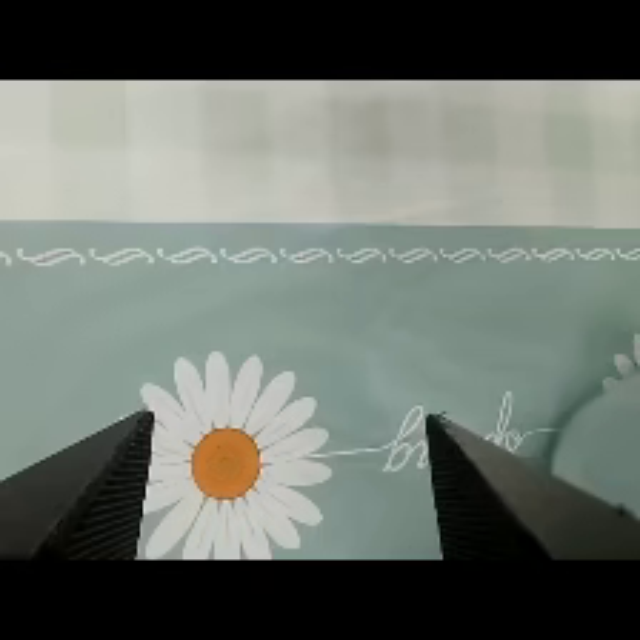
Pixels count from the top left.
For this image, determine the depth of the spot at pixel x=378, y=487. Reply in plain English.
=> Roughly 39.3 cm.
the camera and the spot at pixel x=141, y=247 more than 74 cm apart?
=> Nope.
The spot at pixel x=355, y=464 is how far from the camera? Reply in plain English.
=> Close to 39.0 cm.
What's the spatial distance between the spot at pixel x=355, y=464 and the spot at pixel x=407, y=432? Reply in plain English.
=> The distance is about 3.7 cm.
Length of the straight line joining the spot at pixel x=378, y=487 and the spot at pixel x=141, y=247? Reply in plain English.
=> Around 18.8 cm.
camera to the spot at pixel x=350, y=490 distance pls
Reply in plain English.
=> It's roughly 38.7 cm from the lens.
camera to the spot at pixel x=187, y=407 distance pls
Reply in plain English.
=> About 36.1 cm from the camera.
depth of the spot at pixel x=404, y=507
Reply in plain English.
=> 39.7 cm, roughly.
